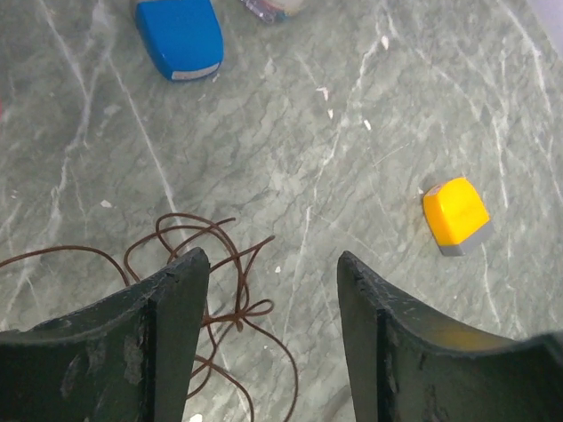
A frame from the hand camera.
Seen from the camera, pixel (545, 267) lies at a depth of 0.346m.
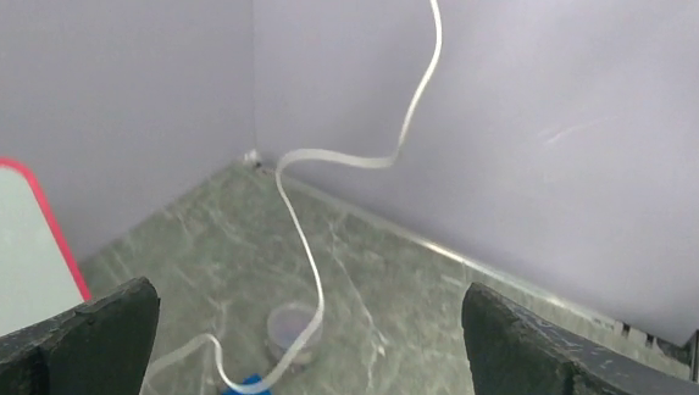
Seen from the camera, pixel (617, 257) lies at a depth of 0.683m.
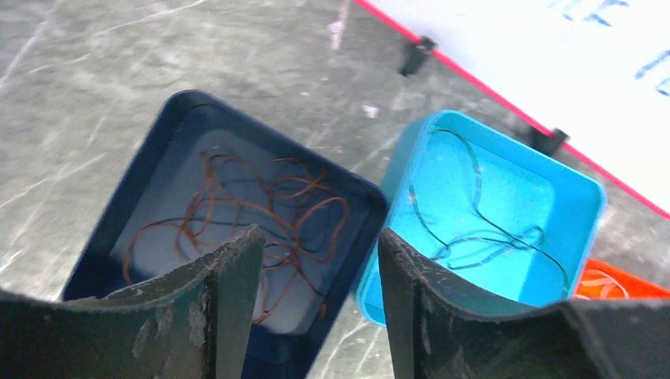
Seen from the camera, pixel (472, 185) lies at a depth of 0.339m.
